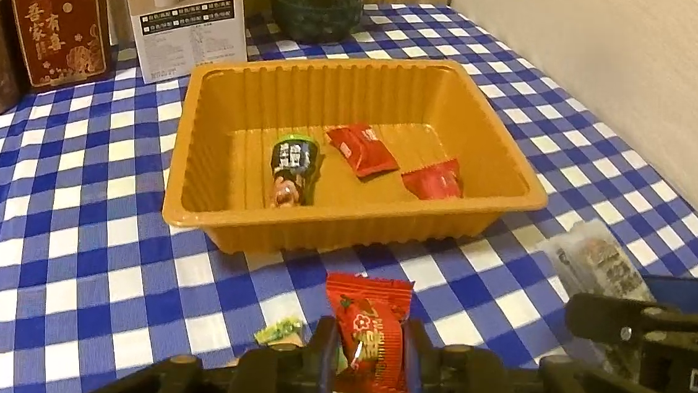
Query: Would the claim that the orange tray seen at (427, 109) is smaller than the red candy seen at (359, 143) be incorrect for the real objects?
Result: yes
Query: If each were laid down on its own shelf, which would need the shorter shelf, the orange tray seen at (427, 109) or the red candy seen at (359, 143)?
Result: the red candy
